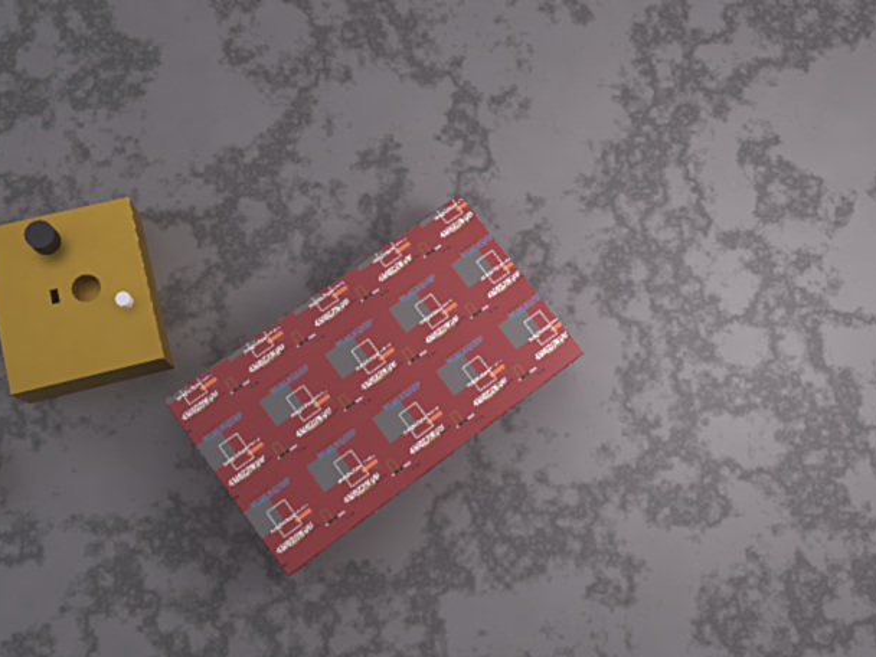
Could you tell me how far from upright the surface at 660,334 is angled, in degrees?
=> Approximately 90 deg
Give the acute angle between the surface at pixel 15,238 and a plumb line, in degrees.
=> Approximately 90 deg
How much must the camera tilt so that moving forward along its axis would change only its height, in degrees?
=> Approximately 14 deg
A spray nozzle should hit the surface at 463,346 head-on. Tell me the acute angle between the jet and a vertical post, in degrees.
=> Approximately 0 deg
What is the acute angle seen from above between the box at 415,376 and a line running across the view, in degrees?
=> Approximately 37 deg
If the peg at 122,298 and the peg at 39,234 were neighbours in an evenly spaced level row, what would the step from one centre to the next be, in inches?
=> Approximately 3in
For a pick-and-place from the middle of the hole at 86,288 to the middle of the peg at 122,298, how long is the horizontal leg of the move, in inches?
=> Approximately 1in
